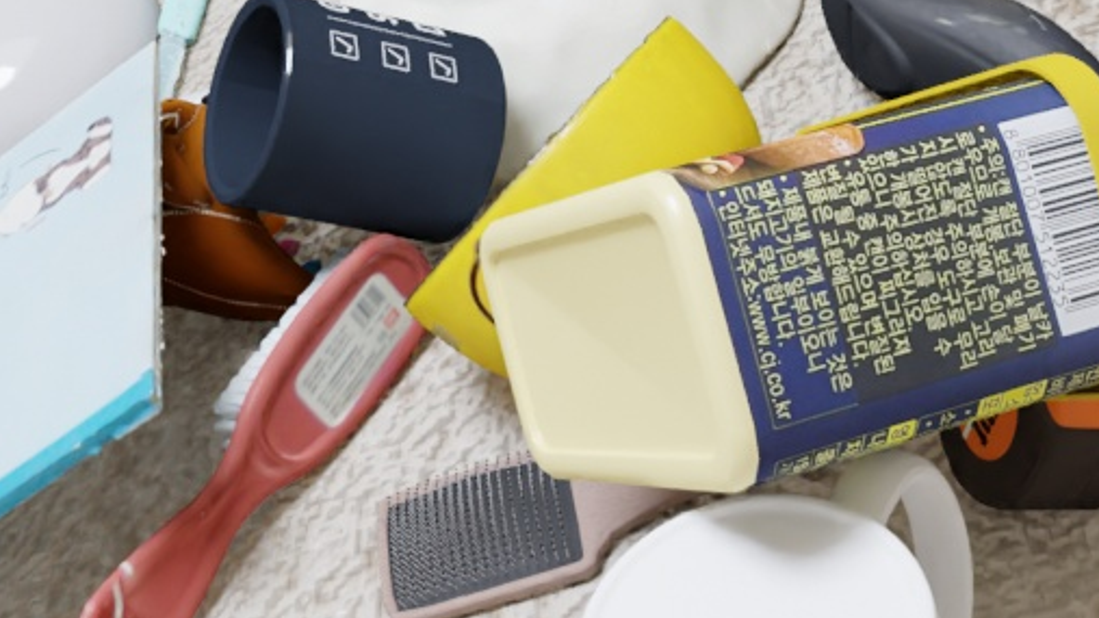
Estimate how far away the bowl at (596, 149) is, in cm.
58.6
